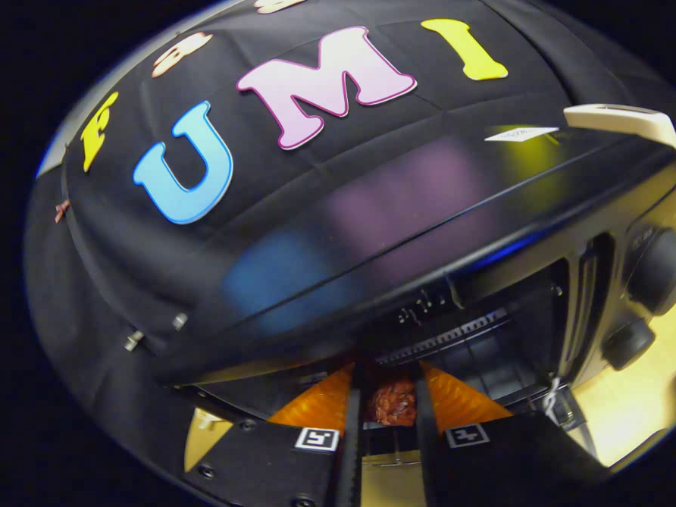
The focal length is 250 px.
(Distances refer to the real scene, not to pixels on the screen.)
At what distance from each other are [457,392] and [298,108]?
0.607 m

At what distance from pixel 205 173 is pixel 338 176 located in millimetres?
345

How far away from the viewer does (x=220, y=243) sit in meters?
0.614

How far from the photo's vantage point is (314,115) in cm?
47.2

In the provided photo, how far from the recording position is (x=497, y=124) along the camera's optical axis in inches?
16.92

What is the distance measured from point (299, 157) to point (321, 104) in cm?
14.9

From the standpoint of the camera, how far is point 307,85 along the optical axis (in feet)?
1.435

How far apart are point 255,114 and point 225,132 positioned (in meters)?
0.090

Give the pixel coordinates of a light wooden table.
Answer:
[655, 391]

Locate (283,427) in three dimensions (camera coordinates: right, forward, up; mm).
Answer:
(-24, 66, -69)

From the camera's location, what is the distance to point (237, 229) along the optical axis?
59.6cm

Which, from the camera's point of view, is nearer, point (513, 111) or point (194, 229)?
point (513, 111)

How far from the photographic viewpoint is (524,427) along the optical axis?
4.2 centimetres

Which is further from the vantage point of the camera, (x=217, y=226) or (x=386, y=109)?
(x=217, y=226)

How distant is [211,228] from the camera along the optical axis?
0.598m

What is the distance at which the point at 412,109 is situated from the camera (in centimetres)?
44.7

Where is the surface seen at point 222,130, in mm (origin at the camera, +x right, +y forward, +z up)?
(-301, 492, 344)

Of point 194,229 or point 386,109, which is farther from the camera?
point 194,229

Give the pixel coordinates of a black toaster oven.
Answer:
[376,231]
